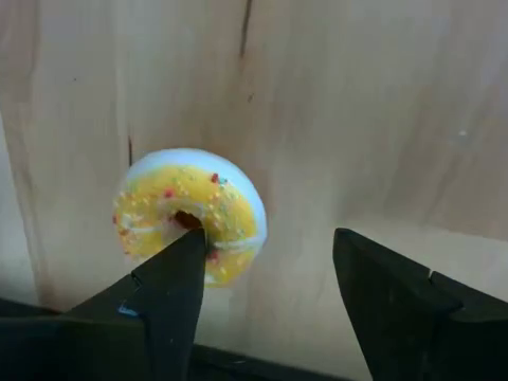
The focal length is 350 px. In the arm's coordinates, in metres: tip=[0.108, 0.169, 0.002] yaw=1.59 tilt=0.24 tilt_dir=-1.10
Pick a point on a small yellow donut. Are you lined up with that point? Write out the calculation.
Small yellow donut: at (189, 215)
Spot straight below the gripper: (281, 229)
Offset right in the image ≈ -0.026 m
Offset up in the image ≈ 0.012 m
Image right, in the arm's axes = (cos(yaw), sin(yaw)) = (cos(1.59), sin(1.59)) = (-0.019, 1.000)
Image up, in the arm's axes = (-sin(yaw), cos(yaw)) = (-1.000, -0.019)
Move = offset right * image right + offset up * image up = -0.026 * (-0.019, 1.000) + 0.012 * (-1.000, -0.019) = (-0.012, -0.026) m
Target = tip + move = (0.108, 0.169) + (-0.012, -0.026) = (0.096, 0.143) m
Length of the move = sqrt((-0.012)^2 + (-0.026)^2) = 0.029 m
Lined up (within 0.02 m)? 0.029 >= 0.02, so no
